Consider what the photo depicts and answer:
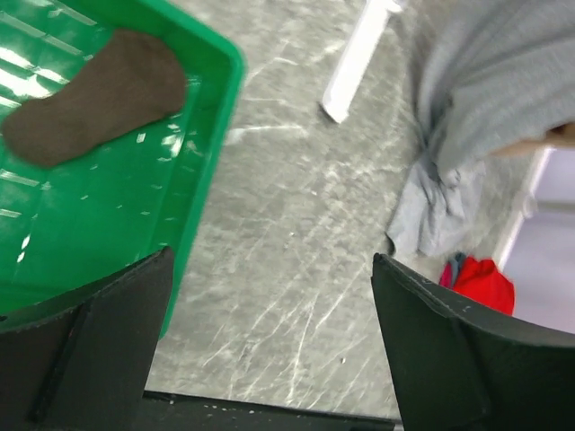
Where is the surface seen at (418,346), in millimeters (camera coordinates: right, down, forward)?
(37, 36, 98)

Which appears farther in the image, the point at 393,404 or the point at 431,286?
the point at 393,404

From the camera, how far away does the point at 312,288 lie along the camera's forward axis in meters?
0.442

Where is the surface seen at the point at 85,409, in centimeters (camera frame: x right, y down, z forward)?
(-5.0, 4.7, 8.6)

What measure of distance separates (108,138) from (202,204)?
3.57 inches

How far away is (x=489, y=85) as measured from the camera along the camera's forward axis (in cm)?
40.3

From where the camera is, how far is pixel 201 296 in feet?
1.163

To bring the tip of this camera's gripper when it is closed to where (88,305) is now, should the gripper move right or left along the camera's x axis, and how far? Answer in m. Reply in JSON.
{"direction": "left", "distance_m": 0.044}

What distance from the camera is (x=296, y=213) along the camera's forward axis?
1.353ft

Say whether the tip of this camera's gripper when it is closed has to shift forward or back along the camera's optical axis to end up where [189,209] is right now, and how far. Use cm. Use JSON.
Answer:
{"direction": "forward", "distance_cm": 12.8}

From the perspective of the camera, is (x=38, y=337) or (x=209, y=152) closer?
(x=38, y=337)

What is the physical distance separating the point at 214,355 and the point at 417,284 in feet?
1.036

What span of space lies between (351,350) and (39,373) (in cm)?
48.3

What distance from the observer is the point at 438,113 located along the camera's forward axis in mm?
505

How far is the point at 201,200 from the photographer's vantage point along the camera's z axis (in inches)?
10.96

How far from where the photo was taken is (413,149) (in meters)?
0.530

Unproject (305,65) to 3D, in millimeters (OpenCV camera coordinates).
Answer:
(22, -171, 395)

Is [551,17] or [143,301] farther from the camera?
[551,17]

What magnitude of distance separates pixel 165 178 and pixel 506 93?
37.0cm

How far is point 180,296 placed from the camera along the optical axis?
1.121 ft

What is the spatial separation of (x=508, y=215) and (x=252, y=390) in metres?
0.662

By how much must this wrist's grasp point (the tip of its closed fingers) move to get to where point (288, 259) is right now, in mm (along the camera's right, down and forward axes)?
(9, 32, 265)

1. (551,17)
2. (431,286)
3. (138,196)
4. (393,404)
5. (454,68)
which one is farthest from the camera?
(393,404)

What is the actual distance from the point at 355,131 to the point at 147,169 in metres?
0.266

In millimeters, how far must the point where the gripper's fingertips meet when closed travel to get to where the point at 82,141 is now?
199

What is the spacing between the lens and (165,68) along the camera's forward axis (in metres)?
0.283

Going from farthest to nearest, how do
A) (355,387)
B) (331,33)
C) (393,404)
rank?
1. (393,404)
2. (355,387)
3. (331,33)
